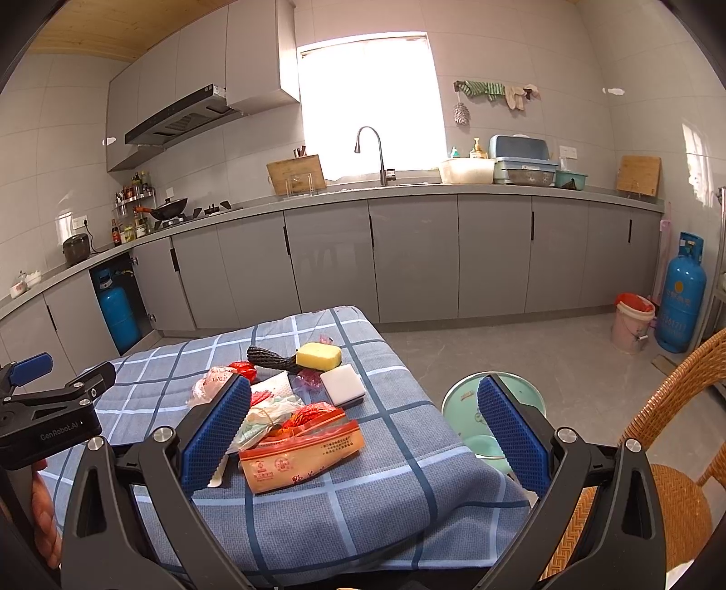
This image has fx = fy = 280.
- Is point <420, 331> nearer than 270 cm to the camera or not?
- Yes
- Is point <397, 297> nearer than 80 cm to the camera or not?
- No
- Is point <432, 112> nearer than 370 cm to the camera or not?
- Yes
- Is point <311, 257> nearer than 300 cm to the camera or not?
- Yes
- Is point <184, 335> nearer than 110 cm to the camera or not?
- No
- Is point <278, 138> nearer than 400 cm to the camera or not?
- Yes
